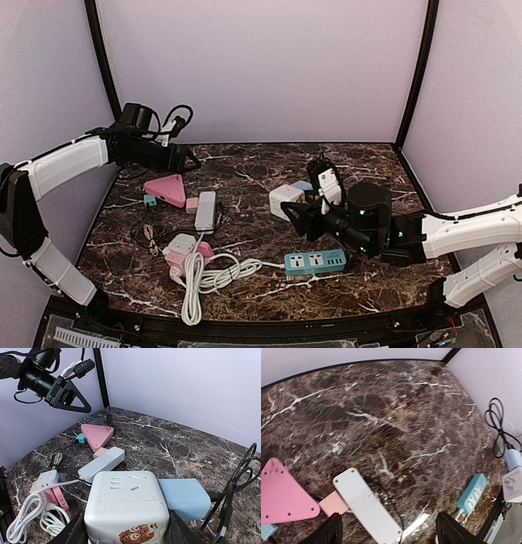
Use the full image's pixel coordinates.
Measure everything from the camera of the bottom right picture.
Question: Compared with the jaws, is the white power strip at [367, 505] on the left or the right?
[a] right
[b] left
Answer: b

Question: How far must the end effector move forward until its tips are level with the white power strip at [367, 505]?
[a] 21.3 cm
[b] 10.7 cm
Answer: b

